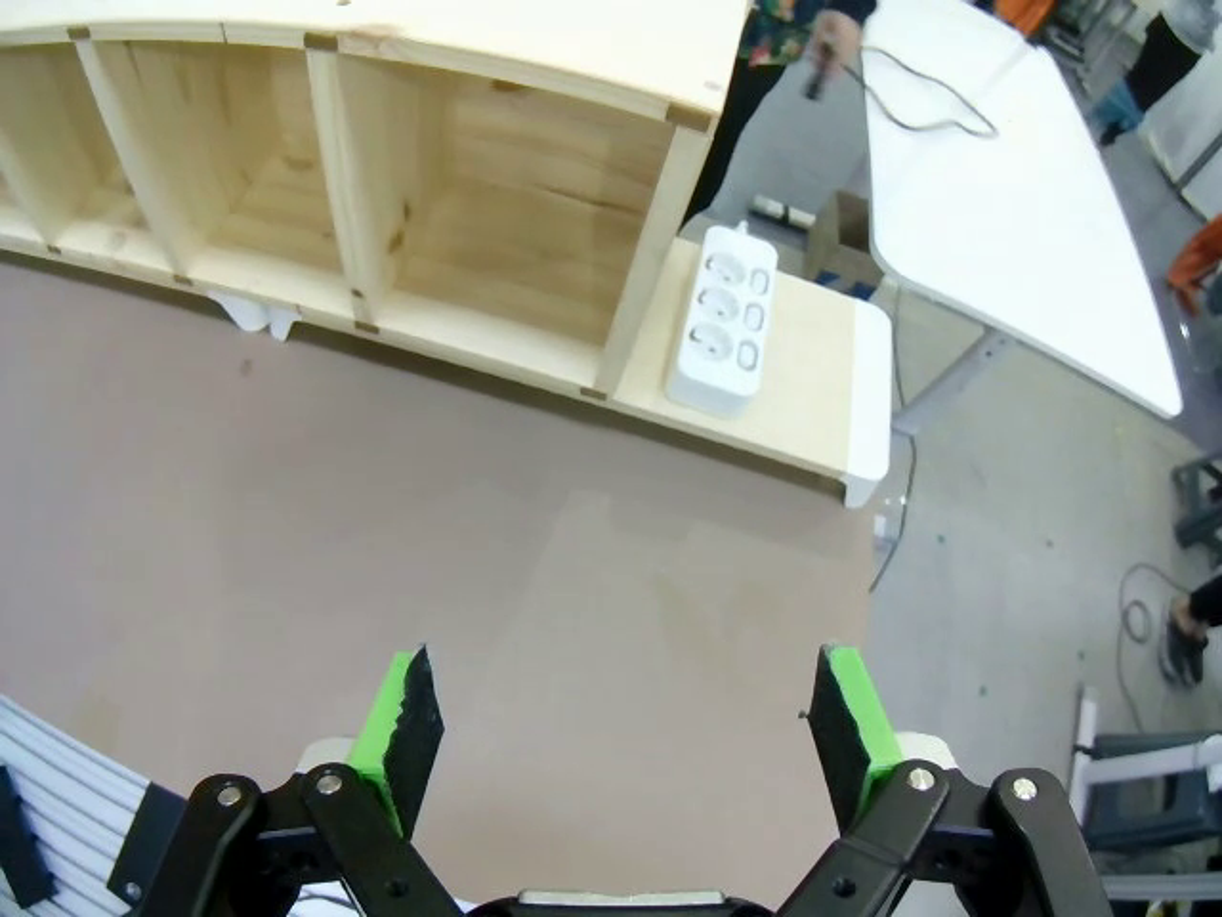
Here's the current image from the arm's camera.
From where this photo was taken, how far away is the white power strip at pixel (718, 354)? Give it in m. 0.535 meters
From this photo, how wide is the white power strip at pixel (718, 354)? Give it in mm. 70 millimeters
